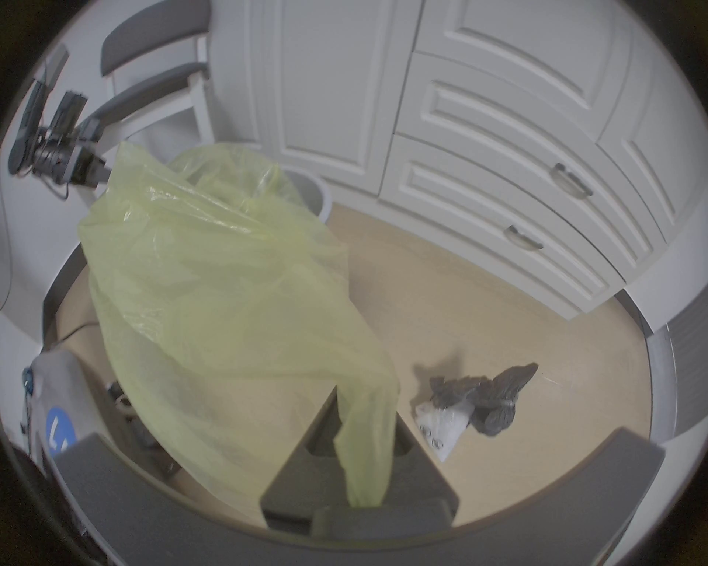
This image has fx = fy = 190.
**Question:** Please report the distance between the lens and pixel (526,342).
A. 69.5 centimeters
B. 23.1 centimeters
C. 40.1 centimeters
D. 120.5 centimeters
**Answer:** C.

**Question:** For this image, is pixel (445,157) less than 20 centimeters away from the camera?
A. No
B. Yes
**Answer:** A.

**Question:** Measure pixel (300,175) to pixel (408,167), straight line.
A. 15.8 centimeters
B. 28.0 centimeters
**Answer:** B.

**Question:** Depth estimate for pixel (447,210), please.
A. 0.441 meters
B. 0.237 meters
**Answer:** A.

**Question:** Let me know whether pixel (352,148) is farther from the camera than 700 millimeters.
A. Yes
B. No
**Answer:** B.

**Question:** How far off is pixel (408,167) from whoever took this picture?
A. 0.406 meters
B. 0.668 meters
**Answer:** A.

